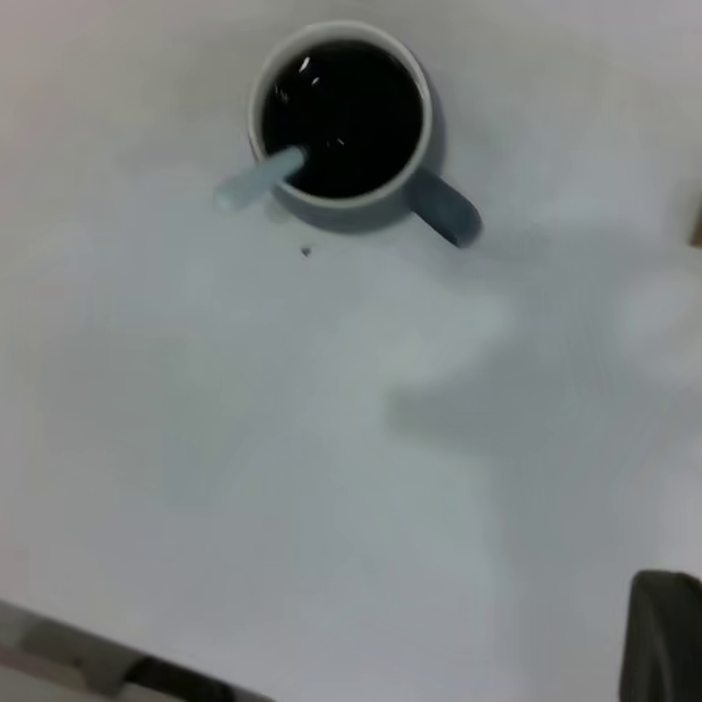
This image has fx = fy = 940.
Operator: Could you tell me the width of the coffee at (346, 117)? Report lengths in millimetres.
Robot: 70 mm
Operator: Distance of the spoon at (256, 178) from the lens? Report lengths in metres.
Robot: 0.420 m
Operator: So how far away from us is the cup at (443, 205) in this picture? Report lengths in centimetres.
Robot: 40.9 cm
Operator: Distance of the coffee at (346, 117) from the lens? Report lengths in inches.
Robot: 17.3 in
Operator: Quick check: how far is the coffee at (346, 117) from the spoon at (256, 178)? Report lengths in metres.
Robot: 0.055 m
